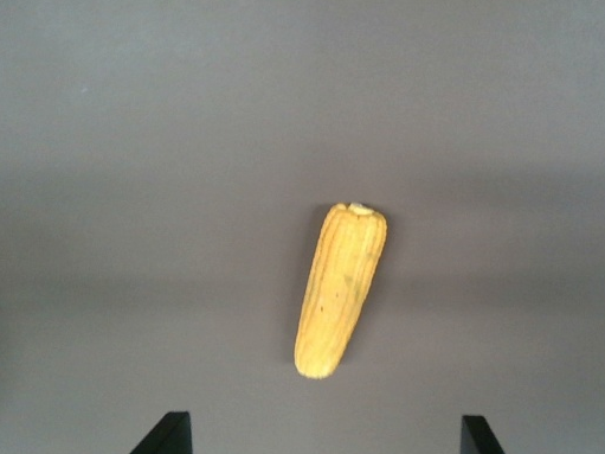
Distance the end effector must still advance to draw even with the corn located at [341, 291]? Approx. 20.2 centimetres
